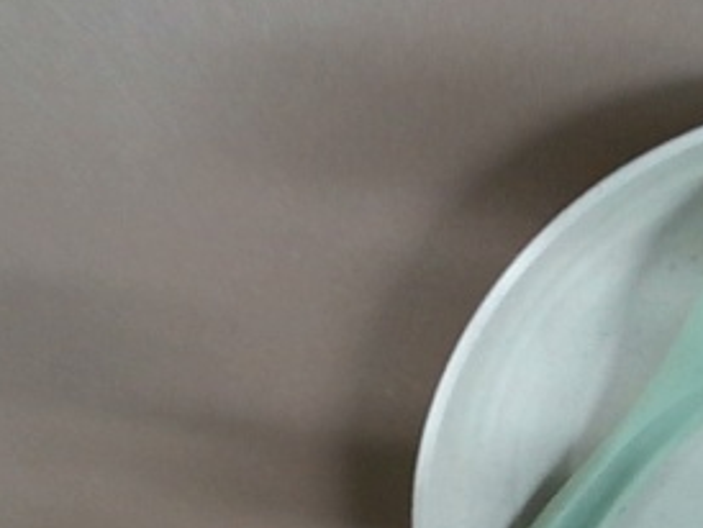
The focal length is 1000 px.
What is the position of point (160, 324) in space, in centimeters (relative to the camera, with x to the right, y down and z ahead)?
(-4.3, 1.4, 22.4)

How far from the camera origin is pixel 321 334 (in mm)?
223

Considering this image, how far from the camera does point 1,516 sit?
23.5 centimetres

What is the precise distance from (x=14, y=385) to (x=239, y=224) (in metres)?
0.07

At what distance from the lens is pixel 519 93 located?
0.691 ft

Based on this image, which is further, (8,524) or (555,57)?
(8,524)

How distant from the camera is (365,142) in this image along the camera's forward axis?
21.4 centimetres

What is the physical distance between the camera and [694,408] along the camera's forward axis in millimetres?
218

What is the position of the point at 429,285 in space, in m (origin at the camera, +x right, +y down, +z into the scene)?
(0.017, 0.005, 0.220)

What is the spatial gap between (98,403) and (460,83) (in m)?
0.11

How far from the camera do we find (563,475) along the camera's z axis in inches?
9.00

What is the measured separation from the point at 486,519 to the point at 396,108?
9.6 centimetres

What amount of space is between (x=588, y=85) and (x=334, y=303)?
0.236ft

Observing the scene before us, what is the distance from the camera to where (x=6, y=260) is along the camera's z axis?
0.731 ft

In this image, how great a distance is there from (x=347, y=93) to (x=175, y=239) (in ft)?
0.16

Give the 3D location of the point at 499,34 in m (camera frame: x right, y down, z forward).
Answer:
(0.031, -0.047, 0.208)

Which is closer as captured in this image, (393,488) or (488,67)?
(488,67)

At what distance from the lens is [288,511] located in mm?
232

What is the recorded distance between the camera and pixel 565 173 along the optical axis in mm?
215

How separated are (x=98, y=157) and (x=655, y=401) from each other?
0.13 m
